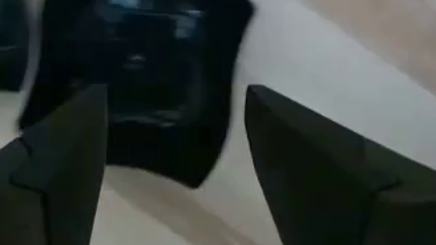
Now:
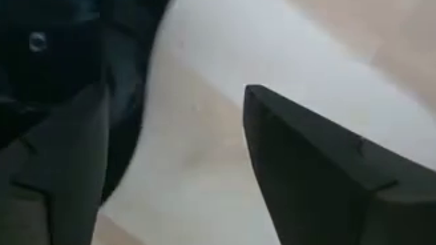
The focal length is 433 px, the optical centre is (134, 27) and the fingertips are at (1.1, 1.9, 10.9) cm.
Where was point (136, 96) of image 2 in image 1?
[219, 104]
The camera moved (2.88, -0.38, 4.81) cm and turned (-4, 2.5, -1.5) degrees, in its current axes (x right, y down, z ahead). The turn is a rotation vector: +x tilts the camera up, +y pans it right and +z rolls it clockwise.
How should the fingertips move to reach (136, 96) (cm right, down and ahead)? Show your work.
Match in image 1: (219, 104)
Lens distortion: small
With the camera's turn undone = (219, 104) rotated by (4, -2.5, 1.5) degrees = (197, 75)
Shift in x = 197 − 136 = 61 px
Pixels from centre = 197 − 134 = 63 px
Depth = (focal length × move right − pixels from centre × move ahead) / shift = (433 × 2.88 − 63 × 4.81) / 61 = (1247.04 − 303.03) / 61 = 944.01 / 61 = 15.5 cm
Right of the camera = (x − centre x) × depth / focal length = (136 − 134) × 15.5 / 433 = 0.1 cm
Down from the camera = (y − centre y) × depth / focal length = (96 − 27) × 15.5 / 433 = 2.5 cm
Offset = (right, down, depth) − fingertips = (0.1, 2.5, 15.5) − (1.1, 1.9, 10.9) = (-1.0, 0.6, 4.6) cm
If I closed now, would that point be between the fingertips? no
